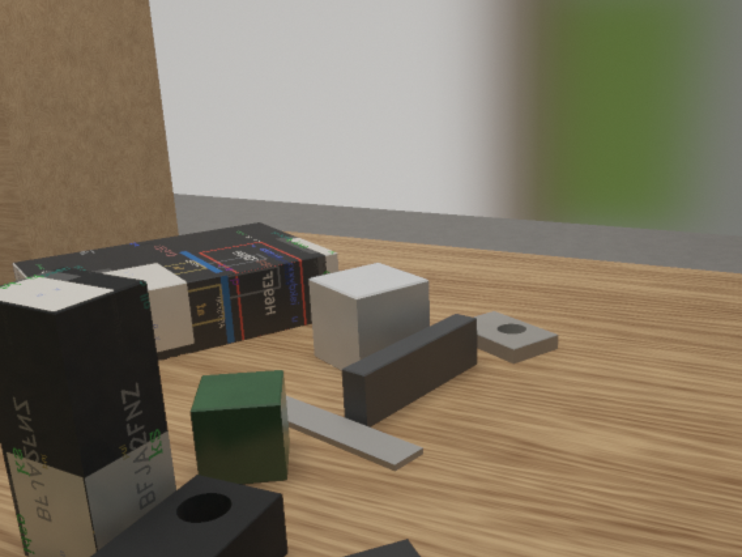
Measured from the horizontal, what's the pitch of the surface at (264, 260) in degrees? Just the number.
2

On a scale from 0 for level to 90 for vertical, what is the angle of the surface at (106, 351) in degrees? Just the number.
90

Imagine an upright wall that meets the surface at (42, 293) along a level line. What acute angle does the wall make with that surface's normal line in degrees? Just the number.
0

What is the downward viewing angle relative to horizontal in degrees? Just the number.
17

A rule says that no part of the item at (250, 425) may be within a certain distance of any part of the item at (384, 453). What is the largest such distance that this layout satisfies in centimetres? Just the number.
1

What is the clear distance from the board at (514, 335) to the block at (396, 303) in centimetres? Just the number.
4

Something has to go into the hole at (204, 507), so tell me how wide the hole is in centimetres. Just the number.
2

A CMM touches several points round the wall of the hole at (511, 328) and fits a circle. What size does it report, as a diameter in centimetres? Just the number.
2

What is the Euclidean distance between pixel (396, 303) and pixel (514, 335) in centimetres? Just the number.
9

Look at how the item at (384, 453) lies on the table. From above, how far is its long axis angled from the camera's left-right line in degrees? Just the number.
43

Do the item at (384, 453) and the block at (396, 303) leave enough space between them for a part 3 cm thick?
yes

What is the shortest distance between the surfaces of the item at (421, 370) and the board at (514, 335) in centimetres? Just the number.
2

